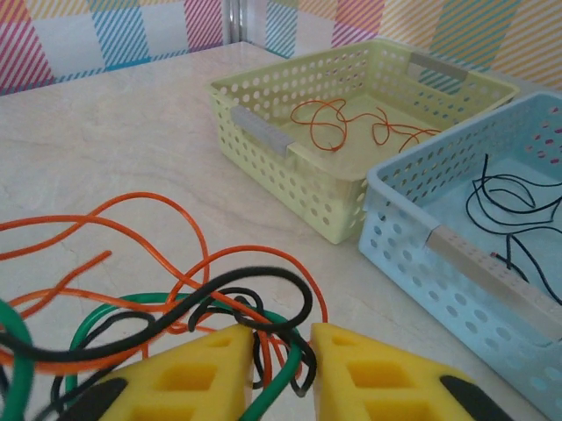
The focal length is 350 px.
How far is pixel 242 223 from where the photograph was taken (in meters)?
0.322

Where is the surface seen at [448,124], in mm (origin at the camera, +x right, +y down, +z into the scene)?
(226, -115, 452)

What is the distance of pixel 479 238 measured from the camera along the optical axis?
31.7cm

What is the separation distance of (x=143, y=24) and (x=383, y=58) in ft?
1.437

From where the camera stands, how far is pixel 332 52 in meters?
0.446

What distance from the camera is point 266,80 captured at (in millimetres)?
401

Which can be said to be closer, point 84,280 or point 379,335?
point 379,335

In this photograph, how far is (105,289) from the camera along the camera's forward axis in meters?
0.263

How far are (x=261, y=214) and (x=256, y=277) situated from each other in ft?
0.244

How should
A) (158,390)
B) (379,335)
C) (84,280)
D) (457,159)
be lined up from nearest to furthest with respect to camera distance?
(158,390) < (379,335) < (84,280) < (457,159)

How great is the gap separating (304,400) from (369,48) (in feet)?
1.498

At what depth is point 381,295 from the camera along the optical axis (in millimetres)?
270

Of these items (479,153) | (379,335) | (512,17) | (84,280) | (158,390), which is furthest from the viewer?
(512,17)

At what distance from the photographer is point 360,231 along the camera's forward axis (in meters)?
0.314

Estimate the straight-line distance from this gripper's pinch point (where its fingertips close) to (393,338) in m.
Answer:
0.180

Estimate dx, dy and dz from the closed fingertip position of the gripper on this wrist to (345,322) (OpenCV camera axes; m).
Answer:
(0.049, 0.046, 0.159)

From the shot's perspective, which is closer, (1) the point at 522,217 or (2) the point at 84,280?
(2) the point at 84,280

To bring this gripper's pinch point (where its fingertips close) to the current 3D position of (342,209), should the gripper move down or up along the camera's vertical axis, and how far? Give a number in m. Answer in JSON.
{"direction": "up", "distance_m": 0.037}

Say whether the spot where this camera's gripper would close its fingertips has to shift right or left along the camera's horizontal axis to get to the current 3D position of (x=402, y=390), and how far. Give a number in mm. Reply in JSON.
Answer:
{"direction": "right", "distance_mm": 20}

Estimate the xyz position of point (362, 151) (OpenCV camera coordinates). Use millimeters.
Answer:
(103, -73, 415)

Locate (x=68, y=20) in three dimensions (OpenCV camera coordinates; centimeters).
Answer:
(-33.3, -30.6, 54.5)

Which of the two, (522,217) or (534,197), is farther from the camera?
(534,197)

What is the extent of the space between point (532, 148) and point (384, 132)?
16.8 cm

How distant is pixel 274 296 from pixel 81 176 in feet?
0.819

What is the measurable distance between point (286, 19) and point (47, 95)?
430 millimetres

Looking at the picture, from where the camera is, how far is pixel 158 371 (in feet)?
0.219

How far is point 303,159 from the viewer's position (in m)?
0.265
